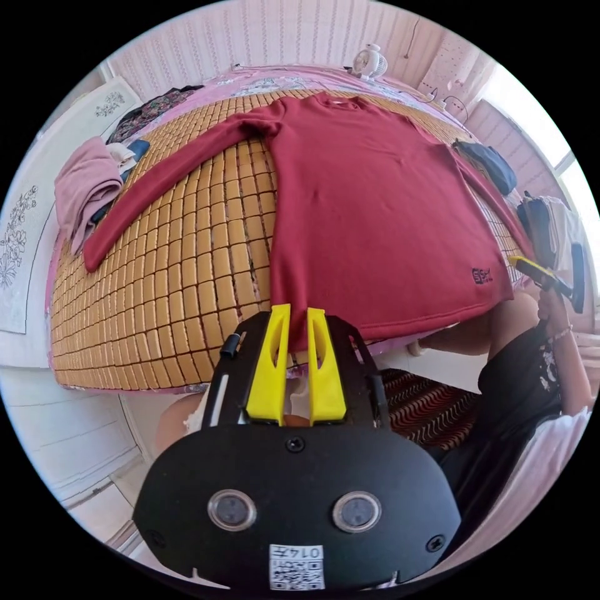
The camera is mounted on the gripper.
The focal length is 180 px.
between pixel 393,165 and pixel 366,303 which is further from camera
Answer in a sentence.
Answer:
Ranking pixel 393,165 and pixel 366,303 by depth, the farther comes out as pixel 393,165.
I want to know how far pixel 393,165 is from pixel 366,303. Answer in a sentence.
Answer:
Pixel 393,165 and pixel 366,303 sit about 0.259 meters from each other.
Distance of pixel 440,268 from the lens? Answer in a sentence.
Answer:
Relative to the camera, pixel 440,268 sits at a depth of 0.193 meters.
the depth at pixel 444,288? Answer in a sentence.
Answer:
Pixel 444,288 sits 0.189 meters from the camera.
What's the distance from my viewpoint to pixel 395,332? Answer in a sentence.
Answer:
In camera coordinates, pixel 395,332 has a depth of 0.178 meters.
